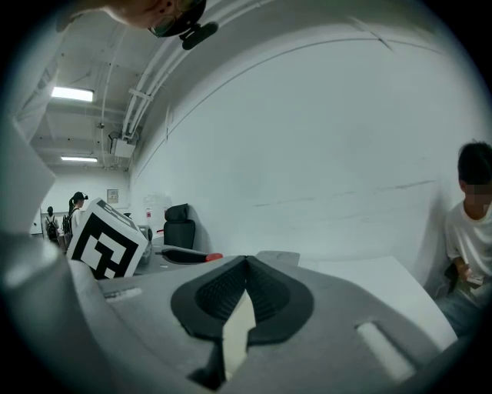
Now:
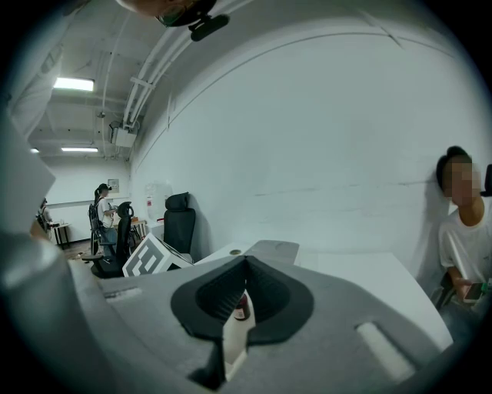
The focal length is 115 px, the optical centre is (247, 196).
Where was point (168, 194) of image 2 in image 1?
[168, 205]
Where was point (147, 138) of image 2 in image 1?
[146, 149]
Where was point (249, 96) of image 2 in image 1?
[245, 108]
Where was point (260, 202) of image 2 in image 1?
[260, 212]
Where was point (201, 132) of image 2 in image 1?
[199, 144]
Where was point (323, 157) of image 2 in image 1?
[319, 166]
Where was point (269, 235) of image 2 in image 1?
[269, 245]
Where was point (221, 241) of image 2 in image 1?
[221, 252]
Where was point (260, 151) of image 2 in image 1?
[258, 163]
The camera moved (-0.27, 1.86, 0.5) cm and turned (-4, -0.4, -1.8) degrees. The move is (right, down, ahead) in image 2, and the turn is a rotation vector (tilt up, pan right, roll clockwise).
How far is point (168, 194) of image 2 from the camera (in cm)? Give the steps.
In image 1: (168, 205)
Lens distortion: too large to triangulate
Depth by eye ~ 121.1 cm
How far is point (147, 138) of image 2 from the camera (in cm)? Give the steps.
In image 1: (146, 149)
Lens distortion: too large to triangulate
Depth by eye ~ 184.8 cm
